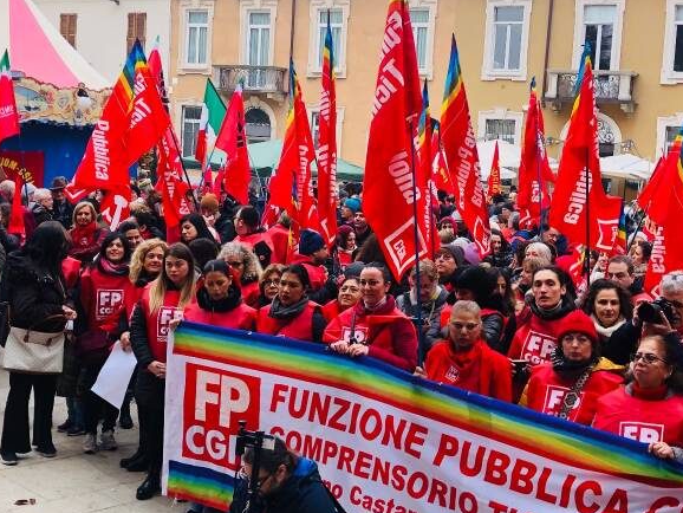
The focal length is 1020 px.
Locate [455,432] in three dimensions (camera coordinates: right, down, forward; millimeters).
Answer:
(594, 910, 5329)

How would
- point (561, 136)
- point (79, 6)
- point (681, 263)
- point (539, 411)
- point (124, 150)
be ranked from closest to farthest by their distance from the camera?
point (539, 411), point (681, 263), point (124, 150), point (561, 136), point (79, 6)

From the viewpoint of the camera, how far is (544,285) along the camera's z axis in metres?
6.12

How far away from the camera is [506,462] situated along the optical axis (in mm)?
5123

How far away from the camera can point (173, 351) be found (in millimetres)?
6644

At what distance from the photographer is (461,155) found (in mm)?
11539

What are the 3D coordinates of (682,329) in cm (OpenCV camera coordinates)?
(190, 41, 565)

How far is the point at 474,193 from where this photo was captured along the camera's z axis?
11780mm

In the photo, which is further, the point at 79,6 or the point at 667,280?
the point at 79,6

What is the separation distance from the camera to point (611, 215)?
11583 millimetres

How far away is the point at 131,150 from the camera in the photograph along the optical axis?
11.1m

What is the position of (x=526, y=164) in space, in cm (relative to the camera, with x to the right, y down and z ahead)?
(237, -118, 1302)

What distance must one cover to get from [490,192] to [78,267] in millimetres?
12267

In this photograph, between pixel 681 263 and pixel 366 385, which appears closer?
pixel 366 385

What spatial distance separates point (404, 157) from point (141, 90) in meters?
5.95

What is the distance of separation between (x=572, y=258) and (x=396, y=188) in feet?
18.1

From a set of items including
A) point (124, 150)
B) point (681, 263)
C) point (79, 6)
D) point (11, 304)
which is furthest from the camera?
point (79, 6)

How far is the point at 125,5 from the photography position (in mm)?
37927

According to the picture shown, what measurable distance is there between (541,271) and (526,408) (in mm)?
1288

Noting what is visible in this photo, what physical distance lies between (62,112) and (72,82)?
0.69 meters

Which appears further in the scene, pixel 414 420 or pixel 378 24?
pixel 378 24

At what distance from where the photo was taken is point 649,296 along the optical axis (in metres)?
8.36

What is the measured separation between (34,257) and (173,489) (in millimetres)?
2137
